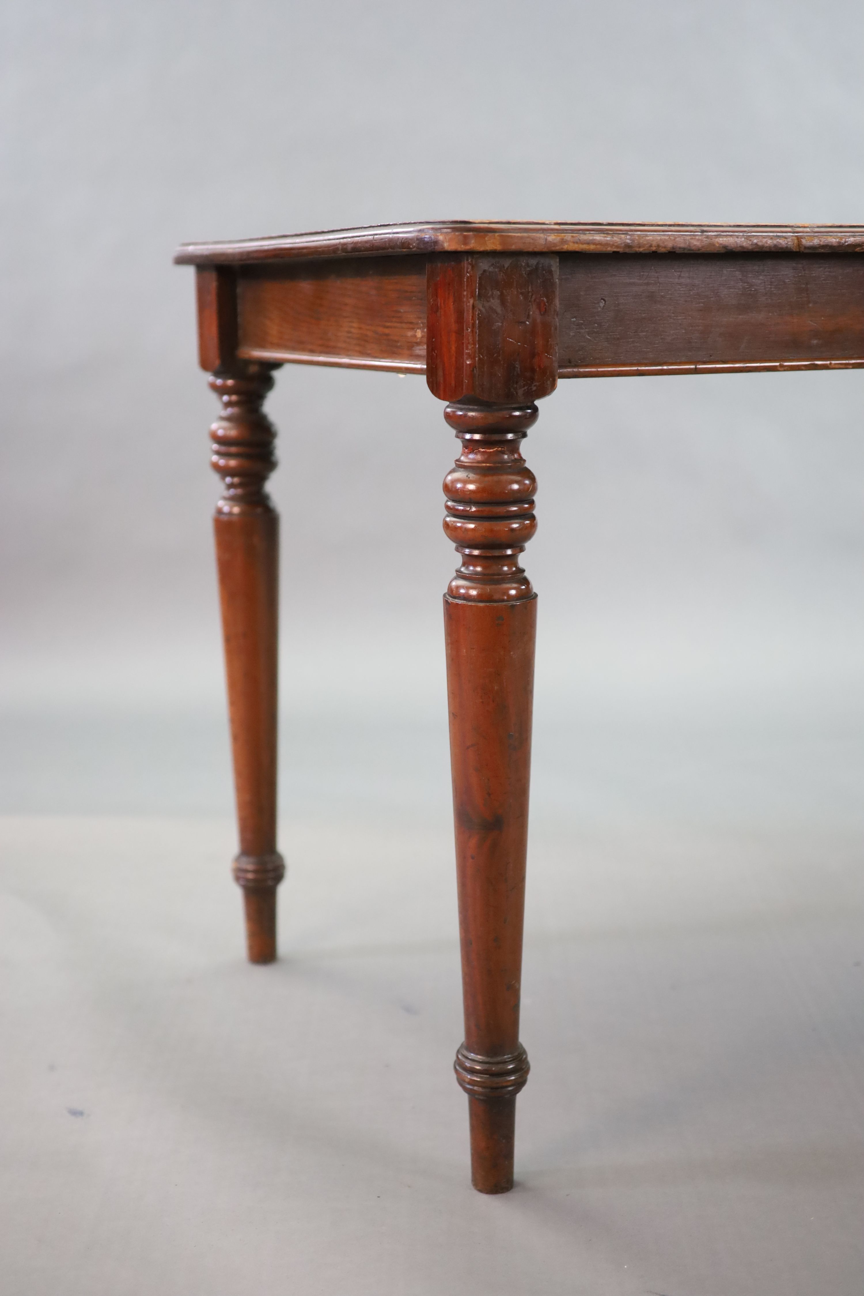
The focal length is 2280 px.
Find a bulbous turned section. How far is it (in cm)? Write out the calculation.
Position in the image: (488, 500)
Edge pixels: (486, 402), (491, 602)
Size in pixels = sqrt((491 - 486)^2 + (602 - 402)^2) = 200 px
Real size ≈ 14.7 cm
Distance = focal length * real size / size in pixels = 2280 * 14.7 / 200 = 167.6 cm
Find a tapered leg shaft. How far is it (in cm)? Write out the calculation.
Position in the image: (490, 757)
Edge pixels: (490, 407), (490, 1191)
Size in pixels = 1191 - 407 = 784 px
Real size ≈ 59.0 cm
Distance = focal length * real size / size in pixels = 2280 * 59.0 / 784 = 171.6 cm
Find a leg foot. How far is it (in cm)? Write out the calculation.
Position in the image: (492, 1142)
Edge pixels: (491, 1098), (492, 1191)
Size in pixels = sqrt((492 - 491)^2 + (1191 - 1098)^2) = 93 px
Real size ≈ 7.4 cm
Distance = focal length * real size / size in pixels = 2280 * 7.4 / 93 = 181.4 cm
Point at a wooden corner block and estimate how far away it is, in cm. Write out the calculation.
Position in the image: (492, 327)
Edge pixels: (491, 401), (494, 254)
Size in pixels = sqrt((494 - 491)^2 + (401 - 254)^2) = 147 px
Real size ≈ 10.6 cm
Distance = focal length * real size / size in pixels = 2280 * 10.6 / 147 = 164.4 cm
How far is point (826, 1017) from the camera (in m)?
2.100
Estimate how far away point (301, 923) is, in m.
2.378
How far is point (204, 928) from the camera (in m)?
2.349
